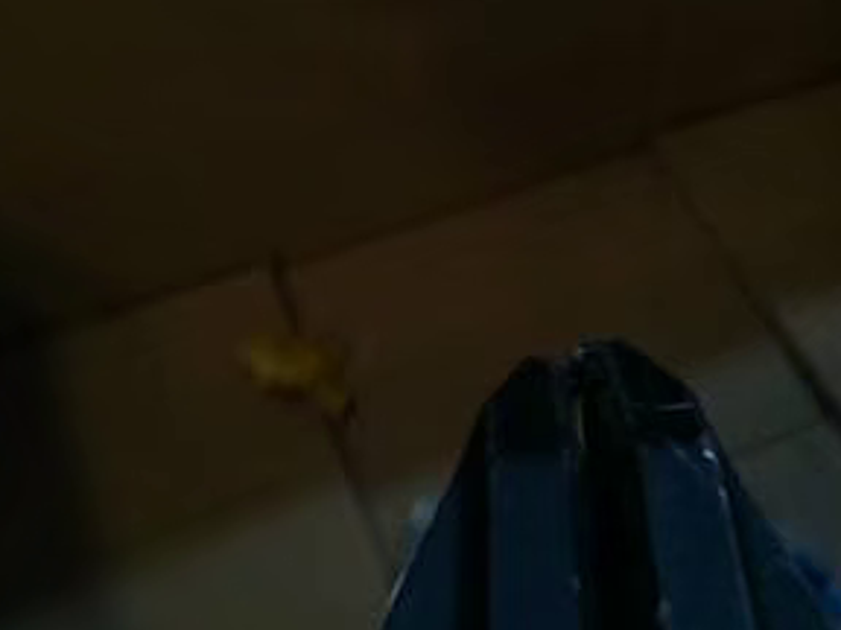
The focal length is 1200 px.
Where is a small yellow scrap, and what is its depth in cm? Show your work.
Position in the image: (293, 368)
Edges: (240, 344), (348, 388)
Size in pixels = √((348 − 240)² + (388 − 344)²) = 117 px
Physical size ≈ 3.8 cm
Depth = focal length × physical size / size in pixels = 1200 × 3.8 / 117 = 39.0 cm
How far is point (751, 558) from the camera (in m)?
0.075
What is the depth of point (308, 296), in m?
0.426
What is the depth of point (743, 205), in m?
0.449
